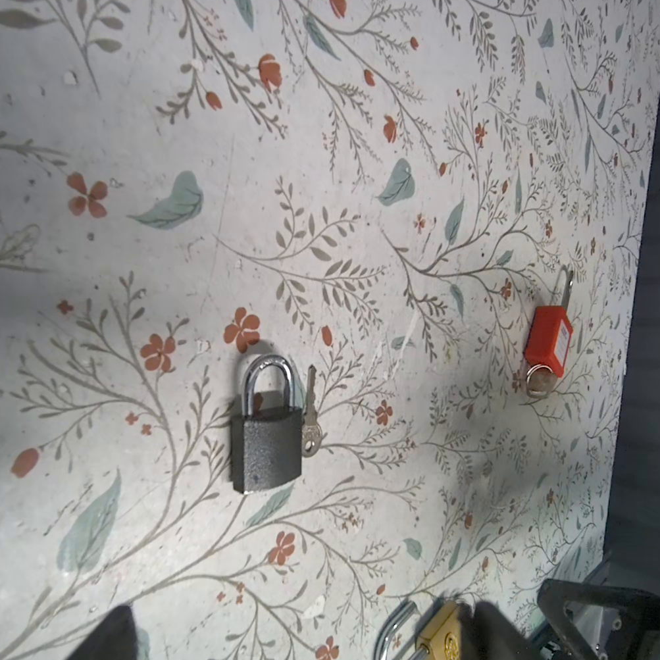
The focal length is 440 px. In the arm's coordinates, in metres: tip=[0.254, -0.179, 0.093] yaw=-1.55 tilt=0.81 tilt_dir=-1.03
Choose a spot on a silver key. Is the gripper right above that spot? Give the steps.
Silver key: at (315, 445)
Spot straight below the gripper: (135, 514)
Offset right in the image ≈ 0.087 m
Offset up in the image ≈ 0.008 m
Image right, in the arm's axes = (cos(yaw), sin(yaw)) = (cos(-1.55), sin(-1.55)) = (0.021, -1.000)
Image up, in the arm's axes = (-sin(yaw), cos(yaw)) = (1.000, 0.021)
Move = offset right * image right + offset up * image up = 0.087 * (0.021, -1.000) + 0.008 * (1.000, 0.021) = (0.010, -0.087) m
Goal = tip + move = (0.254, -0.179) + (0.010, -0.087) = (0.264, -0.266) m
Length of the move = sqrt(0.010^2 + (-0.087)^2) = 0.088 m
Lined up (within 0.02 m)? 0.088 >= 0.02, so no
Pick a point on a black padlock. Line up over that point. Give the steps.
Black padlock: at (267, 455)
Spot straight below the gripper: (135, 514)
Offset right in the image ≈ 0.048 m
Offset up in the image ≈ 0.013 m
Image right, in the arm's axes = (cos(yaw), sin(yaw)) = (cos(-1.55), sin(-1.55)) = (0.021, -1.000)
Image up, in the arm's axes = (-sin(yaw), cos(yaw)) = (1.000, 0.021)
Move = offset right * image right + offset up * image up = 0.048 * (0.021, -1.000) + 0.013 * (1.000, 0.021) = (0.014, -0.048) m
Goal = tip + move = (0.254, -0.179) + (0.014, -0.048) = (0.268, -0.227) m
Length of the move = sqrt(0.014^2 + (-0.048)^2) = 0.050 m
Lined up to begin with (within 0.02 m)? 0.050 >= 0.02, so no
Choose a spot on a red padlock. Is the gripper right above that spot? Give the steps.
Red padlock: at (552, 327)
Spot straight below the gripper: (135, 514)
Offset right in the image ≈ 0.341 m
Offset up in the image ≈ 0.061 m
Image right, in the arm's axes = (cos(yaw), sin(yaw)) = (cos(-1.55), sin(-1.55)) = (0.021, -1.000)
Image up, in the arm's axes = (-sin(yaw), cos(yaw)) = (1.000, 0.021)
Move = offset right * image right + offset up * image up = 0.341 * (0.021, -1.000) + 0.061 * (1.000, 0.021) = (0.068, -0.340) m
Goal = tip + move = (0.254, -0.179) + (0.068, -0.340) = (0.322, -0.519) m
Length of the move = sqrt(0.068^2 + (-0.340)^2) = 0.347 m
Lined up (within 0.02 m)? 0.347 >= 0.02, so no
